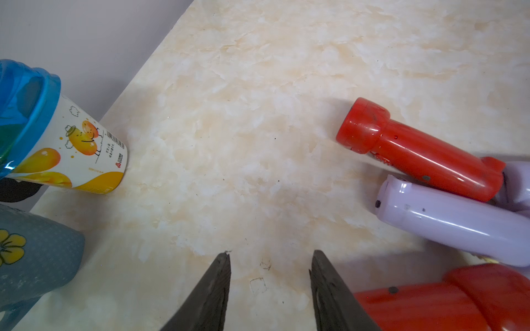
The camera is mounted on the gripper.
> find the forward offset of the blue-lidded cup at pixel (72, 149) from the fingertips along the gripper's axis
3.5 in
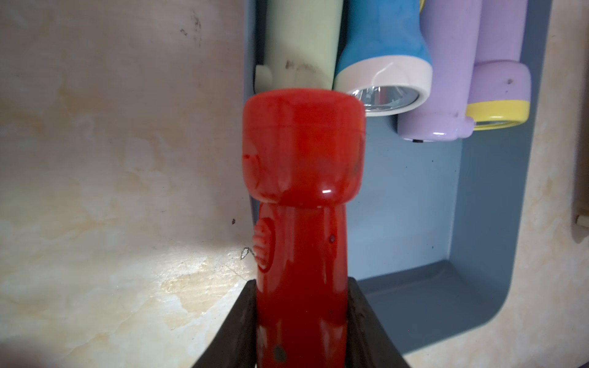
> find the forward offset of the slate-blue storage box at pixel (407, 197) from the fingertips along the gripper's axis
2.9 in
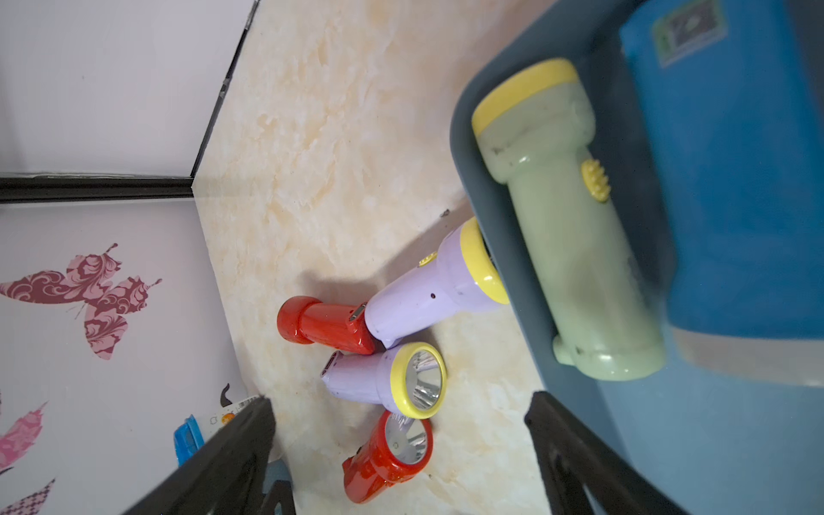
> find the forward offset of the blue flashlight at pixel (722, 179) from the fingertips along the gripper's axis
1.0 in
